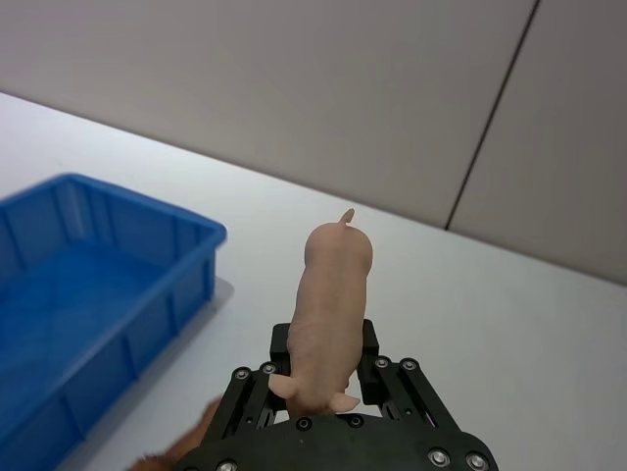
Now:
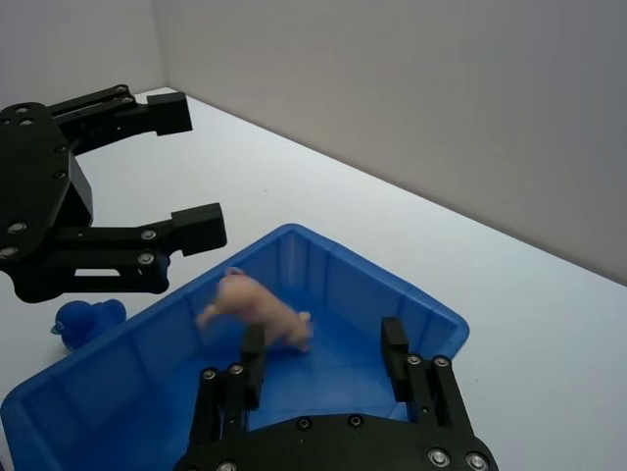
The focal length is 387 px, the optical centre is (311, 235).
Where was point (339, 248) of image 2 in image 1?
[116, 188]
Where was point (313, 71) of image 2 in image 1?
[102, 48]
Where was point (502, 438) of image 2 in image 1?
[271, 318]
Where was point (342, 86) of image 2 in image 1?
[132, 62]
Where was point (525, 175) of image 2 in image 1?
[295, 128]
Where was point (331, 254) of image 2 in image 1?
[108, 194]
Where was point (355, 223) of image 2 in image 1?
[155, 185]
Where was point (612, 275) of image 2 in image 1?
[369, 201]
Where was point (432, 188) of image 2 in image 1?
[230, 152]
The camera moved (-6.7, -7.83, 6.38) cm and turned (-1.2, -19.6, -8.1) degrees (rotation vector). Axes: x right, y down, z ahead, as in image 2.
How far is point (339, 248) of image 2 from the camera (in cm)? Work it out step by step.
Match in image 1: (116, 188)
Lens distortion: small
With the camera's turn undone = (116, 188) rotated by (1.2, 19.6, 8.1) degrees = (270, 169)
Parallax in y = 169 - 248 = -79 px
Pixels from centre = 169 - 235 = -66 px
Depth = (focal length × move down - pixels from centre × move ahead) / parallax = (387 × (-7.83) - (-66) × 6.38) / (-79) = (-3030.21 - (-421.08)) / (-79) = -2609.13 / (-79) = 33.0 cm
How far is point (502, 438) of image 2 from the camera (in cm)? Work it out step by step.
Match in image 1: (271, 318)
Lens distortion: small
With the camera's turn undone = (271, 318) rotated by (1.2, 19.6, 8.1) degrees = (394, 314)
Parallax in y = 314 - 438 = -124 px
Pixels from centre = 314 - 235 = 79 px
Depth = (focal length × move down - pixels from centre × move ahead) / parallax = (387 × (-7.83) - 79 × 6.38) / (-124) = (-3030.21 - 504.02) / (-124) = -3534.23 / (-124) = 28.5 cm
